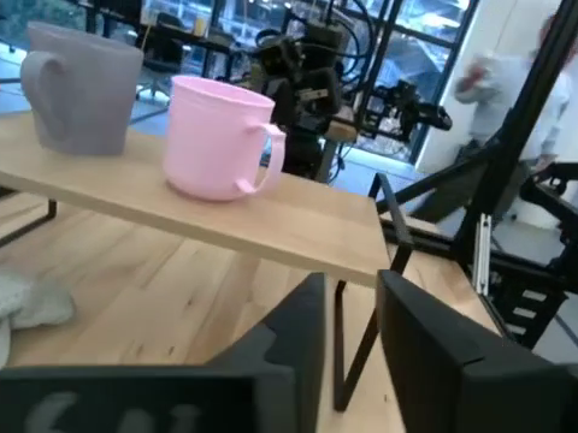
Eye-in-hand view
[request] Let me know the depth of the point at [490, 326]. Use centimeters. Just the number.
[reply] 56.3
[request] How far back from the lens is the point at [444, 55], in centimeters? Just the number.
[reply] 363.4
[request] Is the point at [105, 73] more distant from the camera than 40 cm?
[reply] no
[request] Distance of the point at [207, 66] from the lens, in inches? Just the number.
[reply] 152.1
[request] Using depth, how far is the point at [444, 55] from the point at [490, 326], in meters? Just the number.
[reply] 3.708
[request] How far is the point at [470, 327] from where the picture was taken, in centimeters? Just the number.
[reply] 6.8
